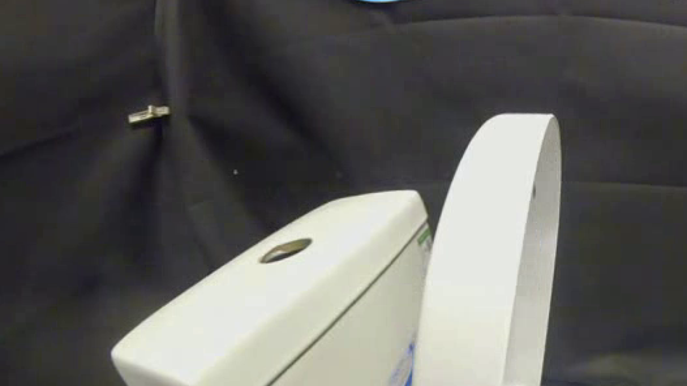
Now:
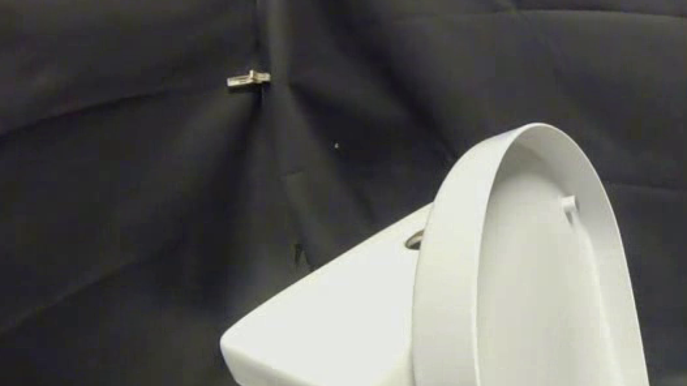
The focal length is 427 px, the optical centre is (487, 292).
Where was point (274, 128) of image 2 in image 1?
[176, 160]
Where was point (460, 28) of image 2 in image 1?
[338, 47]
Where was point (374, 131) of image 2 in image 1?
[267, 154]
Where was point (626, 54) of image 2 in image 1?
[494, 57]
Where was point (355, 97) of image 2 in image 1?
[247, 122]
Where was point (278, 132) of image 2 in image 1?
[180, 163]
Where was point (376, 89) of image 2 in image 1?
[265, 113]
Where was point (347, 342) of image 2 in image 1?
[196, 344]
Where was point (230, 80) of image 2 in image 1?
[131, 116]
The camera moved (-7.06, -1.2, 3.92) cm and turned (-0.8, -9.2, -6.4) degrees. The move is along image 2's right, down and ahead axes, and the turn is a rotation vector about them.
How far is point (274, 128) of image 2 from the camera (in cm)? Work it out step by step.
In image 1: (176, 160)
Lens distortion: too large to triangulate
Estimated depth ≈ 92.7 cm
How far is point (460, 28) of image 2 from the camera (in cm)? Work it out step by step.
In image 1: (338, 47)
Lens distortion: too large to triangulate
Estimated depth ≈ 69.3 cm
